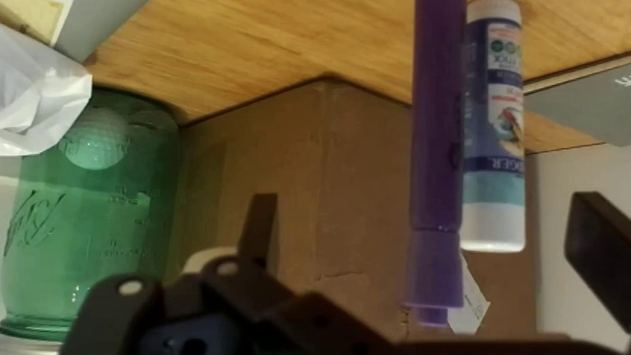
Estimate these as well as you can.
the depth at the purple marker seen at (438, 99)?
Approx. 6.7 inches
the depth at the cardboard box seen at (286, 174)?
Approx. 11.6 inches
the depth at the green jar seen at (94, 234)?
Approx. 13.1 inches
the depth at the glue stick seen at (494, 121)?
Approx. 7.5 inches
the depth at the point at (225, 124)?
Approx. 14.0 inches
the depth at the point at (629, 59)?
Approx. 9.3 inches
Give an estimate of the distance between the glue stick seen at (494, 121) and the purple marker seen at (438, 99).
Approx. 1.3 inches
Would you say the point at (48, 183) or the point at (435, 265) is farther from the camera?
The point at (48, 183)
